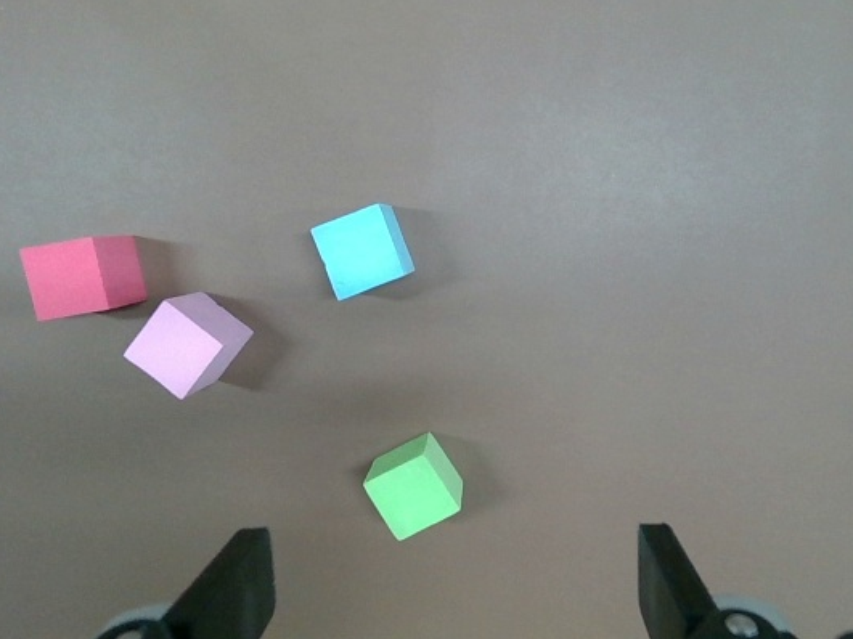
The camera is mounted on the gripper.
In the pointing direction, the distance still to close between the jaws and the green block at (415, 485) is 13.4 inches.
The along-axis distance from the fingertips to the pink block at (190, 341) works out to 13.2 inches.
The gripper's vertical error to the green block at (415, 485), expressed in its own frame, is 5.1 inches down.
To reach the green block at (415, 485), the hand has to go left.
